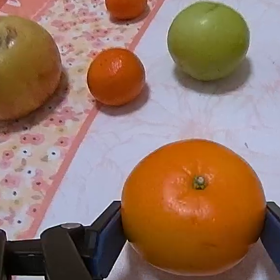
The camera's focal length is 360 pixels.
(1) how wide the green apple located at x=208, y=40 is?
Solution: Roughly 0.051 metres.
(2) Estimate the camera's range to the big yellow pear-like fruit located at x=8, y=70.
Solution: Roughly 0.201 metres.
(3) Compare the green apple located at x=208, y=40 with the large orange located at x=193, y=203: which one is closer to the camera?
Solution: The large orange.
